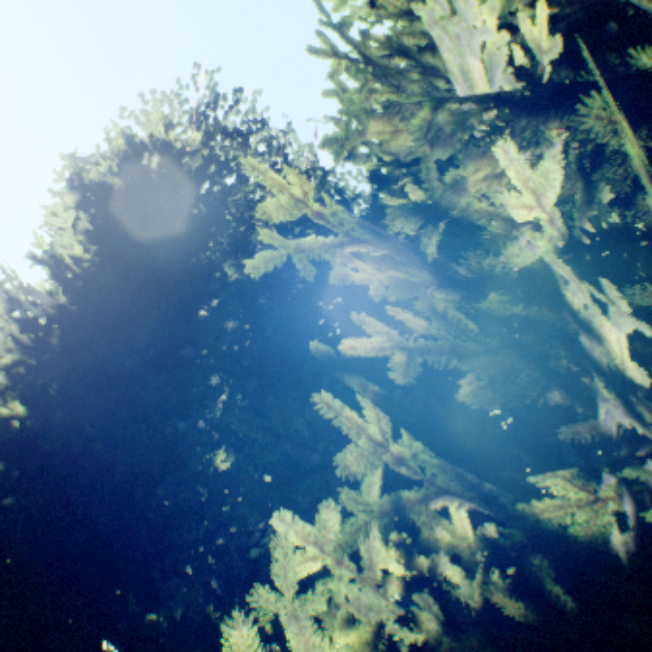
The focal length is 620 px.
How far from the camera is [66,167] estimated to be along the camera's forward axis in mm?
12575

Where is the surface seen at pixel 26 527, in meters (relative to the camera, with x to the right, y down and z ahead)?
(-4.09, 2.68, 8.39)

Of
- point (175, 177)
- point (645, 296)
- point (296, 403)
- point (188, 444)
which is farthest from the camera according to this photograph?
point (296, 403)

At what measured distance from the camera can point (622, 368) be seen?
3.35 metres

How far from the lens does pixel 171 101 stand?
23.8 m

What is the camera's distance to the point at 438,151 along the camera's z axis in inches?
167

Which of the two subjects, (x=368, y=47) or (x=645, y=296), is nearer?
(x=645, y=296)

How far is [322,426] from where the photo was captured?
23.1 ft

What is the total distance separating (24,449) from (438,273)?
21.6 feet

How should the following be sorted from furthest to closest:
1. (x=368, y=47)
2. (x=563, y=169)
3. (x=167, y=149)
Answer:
(x=167, y=149)
(x=368, y=47)
(x=563, y=169)

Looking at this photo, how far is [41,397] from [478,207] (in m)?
7.32

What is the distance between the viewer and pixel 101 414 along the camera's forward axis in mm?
9522

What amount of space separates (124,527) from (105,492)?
55 centimetres

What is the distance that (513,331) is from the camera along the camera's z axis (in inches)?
216

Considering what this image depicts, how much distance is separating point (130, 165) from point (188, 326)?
481 centimetres

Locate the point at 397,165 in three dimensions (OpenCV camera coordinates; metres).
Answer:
(1.05, -2.48, 9.37)

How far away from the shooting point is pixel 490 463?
6.46m

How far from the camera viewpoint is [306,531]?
14.6 ft

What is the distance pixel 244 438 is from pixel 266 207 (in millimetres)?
15021

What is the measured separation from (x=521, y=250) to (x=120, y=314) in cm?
702

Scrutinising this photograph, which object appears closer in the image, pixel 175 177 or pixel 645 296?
pixel 645 296

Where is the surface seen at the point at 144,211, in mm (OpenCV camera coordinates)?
(-3687, -2319, 11922)
